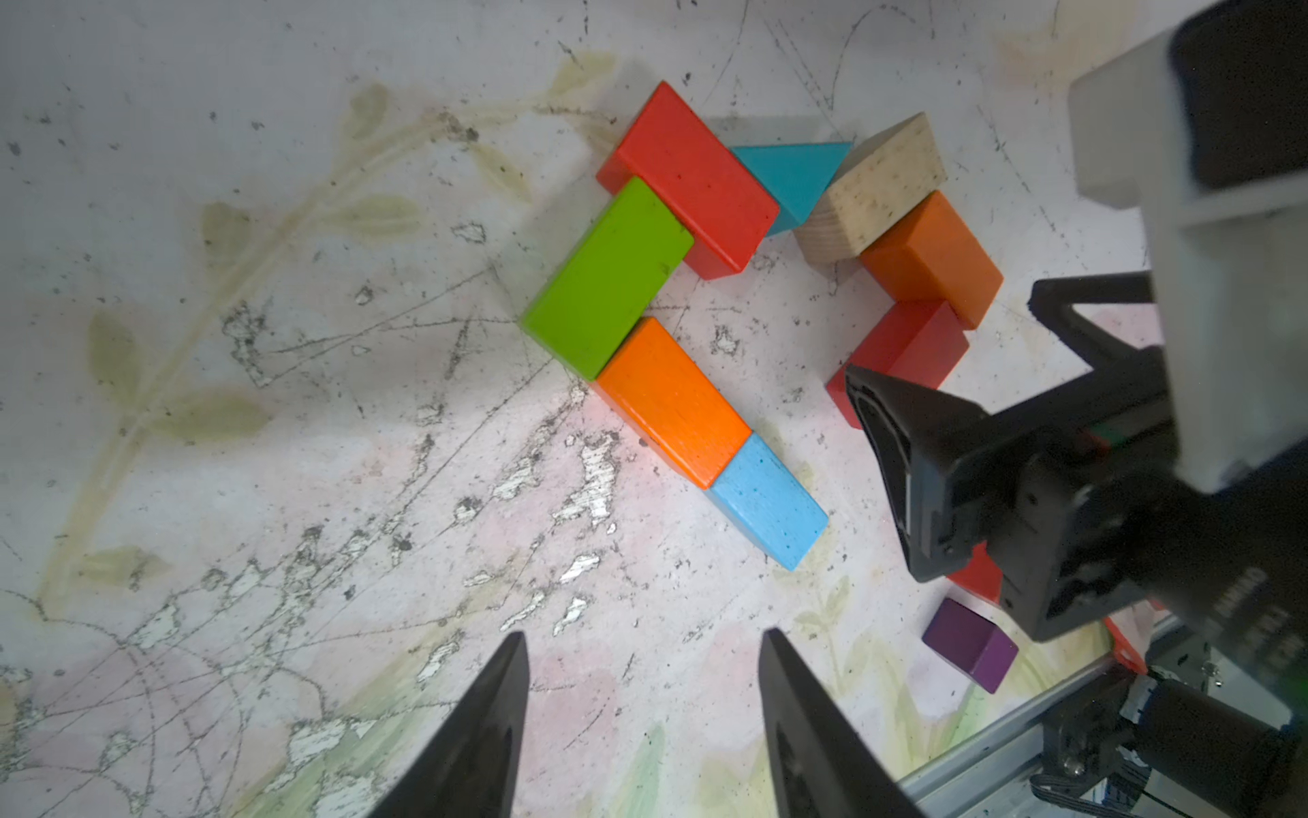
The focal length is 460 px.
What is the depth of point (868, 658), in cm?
25.9
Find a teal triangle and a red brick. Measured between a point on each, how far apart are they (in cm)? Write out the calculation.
Teal triangle: pixel (793, 174), depth ≈ 17.2 cm
Red brick: pixel (682, 178), depth ≈ 15.7 cm
Offset across the image ≈ 4.4 cm
Depth offset = 17.2 - 15.7 = 1.5 cm
Straight-line distance = √(offset across the image² + depth offset²) = √(4.4² + 1.5²) = 4.6 cm
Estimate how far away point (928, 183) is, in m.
0.20
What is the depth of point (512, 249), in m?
0.17
